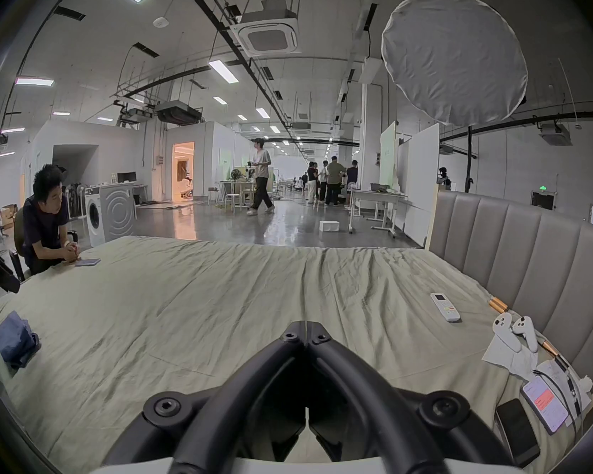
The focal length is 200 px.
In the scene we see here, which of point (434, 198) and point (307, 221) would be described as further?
point (307, 221)

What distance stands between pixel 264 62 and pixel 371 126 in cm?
409.4

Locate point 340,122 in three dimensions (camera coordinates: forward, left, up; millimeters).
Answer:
(6796, -1624, 4391)

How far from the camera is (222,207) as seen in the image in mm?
5735

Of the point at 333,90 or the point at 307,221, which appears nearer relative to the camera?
the point at 307,221

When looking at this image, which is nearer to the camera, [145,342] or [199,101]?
[145,342]

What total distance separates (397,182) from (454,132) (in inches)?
259.81

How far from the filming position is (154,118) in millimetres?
5433

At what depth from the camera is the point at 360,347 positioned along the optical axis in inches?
14.64

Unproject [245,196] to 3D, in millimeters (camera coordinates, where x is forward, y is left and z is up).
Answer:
(6228, 1625, 1269)

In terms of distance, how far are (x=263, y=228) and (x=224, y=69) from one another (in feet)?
12.298

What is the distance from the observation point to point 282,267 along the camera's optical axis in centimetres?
76.8

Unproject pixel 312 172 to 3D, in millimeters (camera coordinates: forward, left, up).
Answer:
(6613, -542, 2193)

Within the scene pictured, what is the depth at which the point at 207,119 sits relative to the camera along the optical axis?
6.583 m

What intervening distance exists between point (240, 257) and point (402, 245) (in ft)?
8.716

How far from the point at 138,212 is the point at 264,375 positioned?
22.917 feet

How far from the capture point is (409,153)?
3075mm

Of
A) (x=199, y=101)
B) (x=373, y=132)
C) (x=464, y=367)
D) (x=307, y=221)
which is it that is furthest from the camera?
(x=199, y=101)

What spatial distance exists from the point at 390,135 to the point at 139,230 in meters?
5.472

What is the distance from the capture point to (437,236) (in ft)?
2.952

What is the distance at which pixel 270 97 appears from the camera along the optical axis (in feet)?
21.341

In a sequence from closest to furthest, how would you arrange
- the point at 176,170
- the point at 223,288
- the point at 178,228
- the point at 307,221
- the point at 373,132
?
1. the point at 223,288
2. the point at 178,228
3. the point at 307,221
4. the point at 373,132
5. the point at 176,170

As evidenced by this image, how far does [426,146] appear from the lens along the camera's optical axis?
7.662ft
